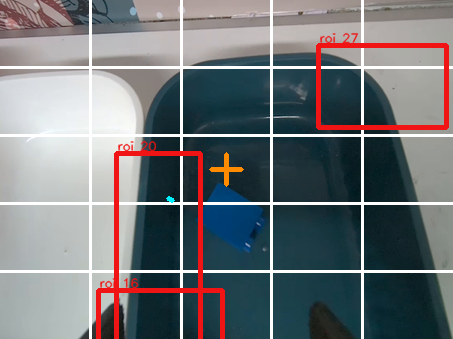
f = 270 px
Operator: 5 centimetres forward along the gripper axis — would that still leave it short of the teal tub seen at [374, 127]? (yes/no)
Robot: yes
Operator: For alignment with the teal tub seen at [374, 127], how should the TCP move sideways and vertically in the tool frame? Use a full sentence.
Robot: In the plane normal to the approach direction, the tool must move to align with the teal tub seen at [374, 127] by 10.9 centimetres right and 2.5 centimetres up.
